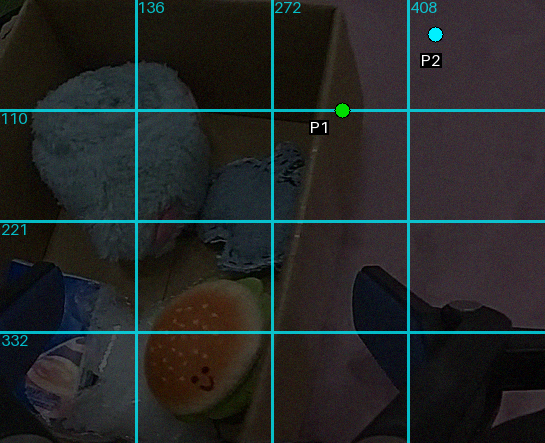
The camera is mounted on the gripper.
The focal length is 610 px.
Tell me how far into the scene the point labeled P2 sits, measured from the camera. 33.6 centimeters
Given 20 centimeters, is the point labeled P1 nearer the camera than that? no
